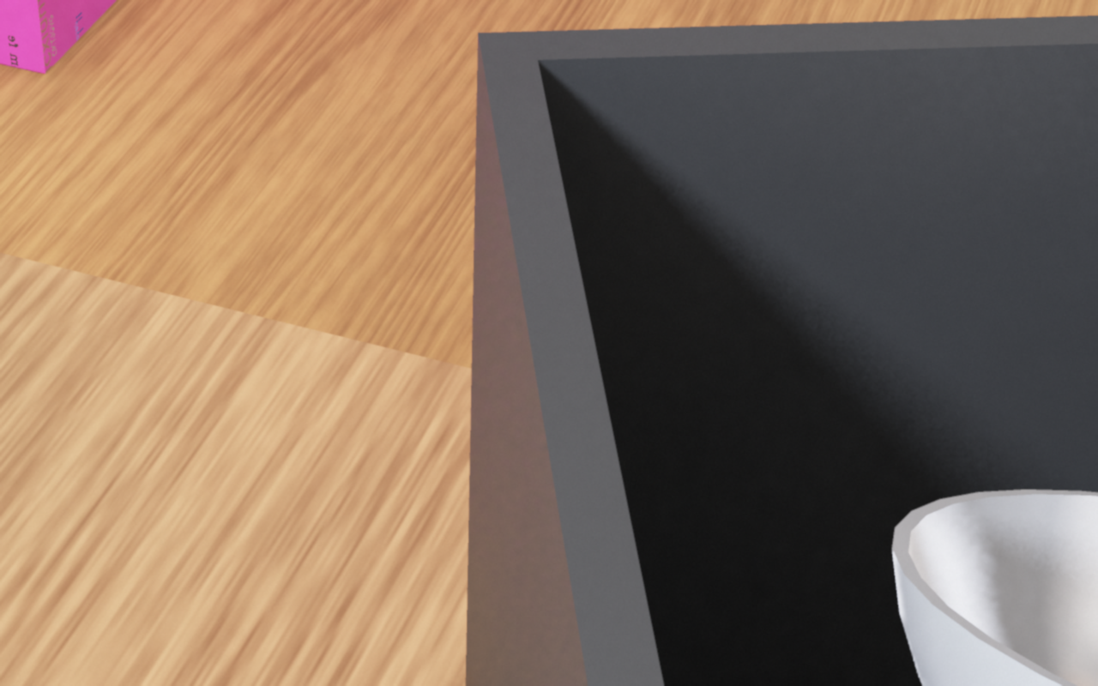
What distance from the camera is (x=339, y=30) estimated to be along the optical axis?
2.22m

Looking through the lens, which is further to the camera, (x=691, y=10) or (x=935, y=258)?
(x=691, y=10)

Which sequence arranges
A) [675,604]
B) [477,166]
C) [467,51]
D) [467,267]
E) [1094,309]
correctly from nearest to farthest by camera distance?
[477,166]
[1094,309]
[675,604]
[467,267]
[467,51]

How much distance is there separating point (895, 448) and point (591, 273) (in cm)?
10.1

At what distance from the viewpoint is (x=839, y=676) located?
0.67 m

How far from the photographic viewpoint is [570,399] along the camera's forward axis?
0.44 m

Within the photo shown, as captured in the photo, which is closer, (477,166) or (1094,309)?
(477,166)

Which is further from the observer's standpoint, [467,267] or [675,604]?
[467,267]

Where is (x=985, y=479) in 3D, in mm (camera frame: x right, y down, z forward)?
(113, 36, 630)

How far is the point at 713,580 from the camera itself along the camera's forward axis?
64.2cm

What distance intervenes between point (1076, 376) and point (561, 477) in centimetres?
22.7

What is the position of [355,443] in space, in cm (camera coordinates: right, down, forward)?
(-6.1, 3.2, 76.7)

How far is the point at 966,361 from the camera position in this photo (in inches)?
23.79

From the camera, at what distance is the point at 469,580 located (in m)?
0.64

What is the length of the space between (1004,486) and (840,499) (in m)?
0.04

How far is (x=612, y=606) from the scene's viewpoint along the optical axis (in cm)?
40.2

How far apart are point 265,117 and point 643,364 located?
1.55 meters

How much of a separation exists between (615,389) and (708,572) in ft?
0.23

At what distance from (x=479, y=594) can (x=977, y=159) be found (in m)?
0.17

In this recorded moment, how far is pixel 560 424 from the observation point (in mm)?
438

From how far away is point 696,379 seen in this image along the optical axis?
598 mm

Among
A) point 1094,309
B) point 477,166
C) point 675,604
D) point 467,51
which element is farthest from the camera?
point 467,51

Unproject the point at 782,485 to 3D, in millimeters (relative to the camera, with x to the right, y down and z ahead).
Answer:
(60, 37, 624)
